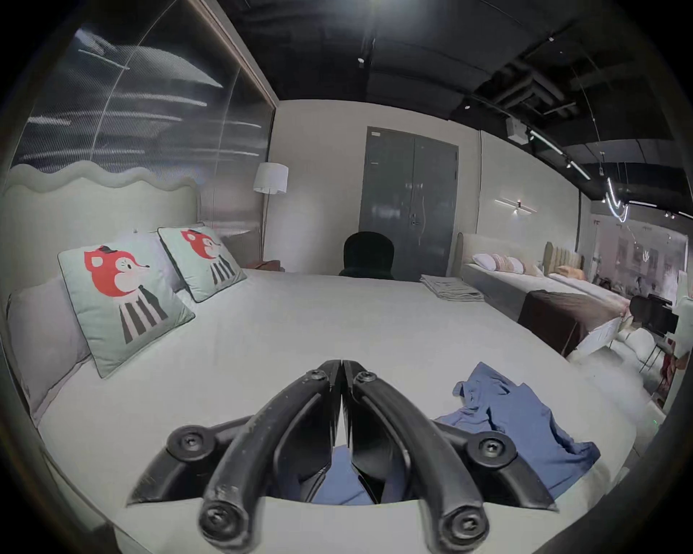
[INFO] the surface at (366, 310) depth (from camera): 83.8 centimeters
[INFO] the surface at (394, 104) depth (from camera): 224.2 centimeters
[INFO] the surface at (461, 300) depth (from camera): 101.8 centimeters
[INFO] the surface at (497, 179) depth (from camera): 254.6 centimeters
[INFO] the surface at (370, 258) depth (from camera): 191.3 centimeters
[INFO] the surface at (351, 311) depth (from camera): 80.9 centimeters
